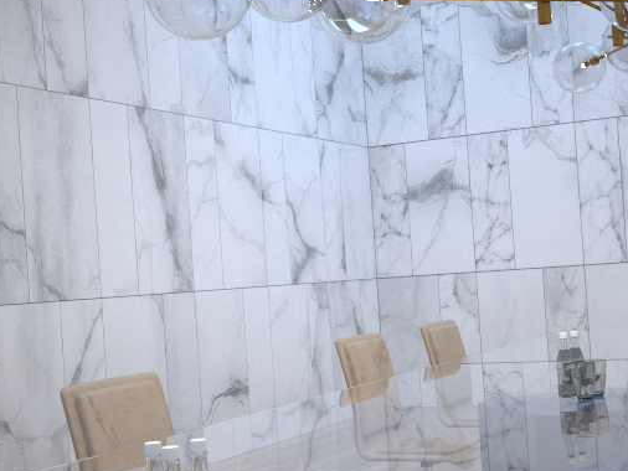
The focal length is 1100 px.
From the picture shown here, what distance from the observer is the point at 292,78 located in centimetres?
926

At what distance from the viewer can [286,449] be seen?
9.48 feet

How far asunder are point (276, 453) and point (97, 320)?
4.20 m

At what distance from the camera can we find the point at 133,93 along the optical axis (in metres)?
7.35

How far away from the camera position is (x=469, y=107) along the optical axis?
9973mm

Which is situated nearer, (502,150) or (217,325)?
(217,325)

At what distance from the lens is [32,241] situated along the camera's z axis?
641cm

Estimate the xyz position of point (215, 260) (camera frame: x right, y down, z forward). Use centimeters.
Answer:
(-71, 19, 804)

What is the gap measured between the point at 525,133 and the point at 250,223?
2.79m

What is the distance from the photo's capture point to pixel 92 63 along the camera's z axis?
7007 millimetres

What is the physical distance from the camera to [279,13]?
9.97 feet

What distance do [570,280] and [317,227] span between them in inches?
89.1

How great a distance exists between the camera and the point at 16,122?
6.38 meters

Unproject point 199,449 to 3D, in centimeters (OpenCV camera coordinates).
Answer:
(-17, 32, 163)

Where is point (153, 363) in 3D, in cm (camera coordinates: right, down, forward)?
(-106, 85, 731)

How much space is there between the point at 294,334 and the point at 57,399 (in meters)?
2.83

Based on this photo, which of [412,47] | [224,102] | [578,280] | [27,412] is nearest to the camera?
[27,412]

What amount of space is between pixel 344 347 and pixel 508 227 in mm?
5006

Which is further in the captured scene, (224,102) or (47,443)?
(224,102)

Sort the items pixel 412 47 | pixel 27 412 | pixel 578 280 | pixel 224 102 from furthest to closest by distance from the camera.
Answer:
pixel 412 47
pixel 578 280
pixel 224 102
pixel 27 412

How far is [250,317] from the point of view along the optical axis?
330 inches

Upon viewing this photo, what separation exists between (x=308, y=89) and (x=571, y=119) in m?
2.30
